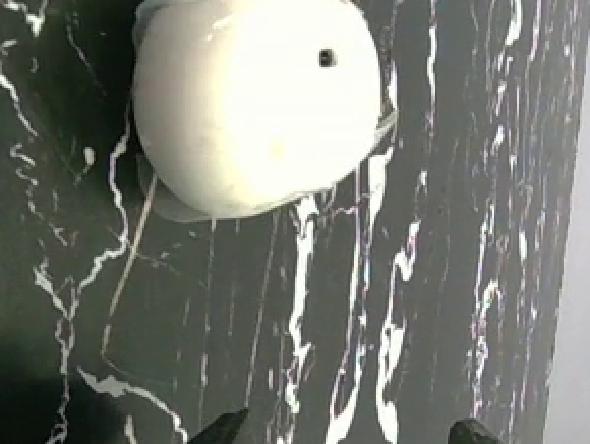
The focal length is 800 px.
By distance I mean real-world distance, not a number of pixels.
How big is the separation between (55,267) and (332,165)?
0.056m

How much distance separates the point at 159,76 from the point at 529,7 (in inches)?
13.06

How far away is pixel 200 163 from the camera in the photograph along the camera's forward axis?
0.130 metres

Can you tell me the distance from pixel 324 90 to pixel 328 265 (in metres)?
0.077

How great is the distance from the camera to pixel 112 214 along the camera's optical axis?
0.136m

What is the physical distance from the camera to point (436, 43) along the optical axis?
282mm

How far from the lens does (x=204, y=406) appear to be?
0.164 metres

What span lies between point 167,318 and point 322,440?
0.290ft

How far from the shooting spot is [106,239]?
134 mm

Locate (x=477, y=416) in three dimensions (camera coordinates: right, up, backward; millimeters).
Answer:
(94, -100, -395)

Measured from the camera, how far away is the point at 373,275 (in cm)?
24.5

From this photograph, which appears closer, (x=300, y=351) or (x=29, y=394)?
(x=29, y=394)

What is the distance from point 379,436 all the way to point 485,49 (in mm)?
173

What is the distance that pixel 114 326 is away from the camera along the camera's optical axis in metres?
0.138

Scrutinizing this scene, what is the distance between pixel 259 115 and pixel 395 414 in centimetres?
17.4

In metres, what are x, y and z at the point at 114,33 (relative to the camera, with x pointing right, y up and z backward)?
(-0.028, 0.030, -0.134)

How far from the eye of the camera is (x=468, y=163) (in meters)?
0.336

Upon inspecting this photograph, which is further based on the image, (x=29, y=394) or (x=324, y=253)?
(x=324, y=253)

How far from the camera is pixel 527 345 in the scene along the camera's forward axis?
20.21 inches

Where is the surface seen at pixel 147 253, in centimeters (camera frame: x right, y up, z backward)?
(-2.6, -0.6, -14.5)
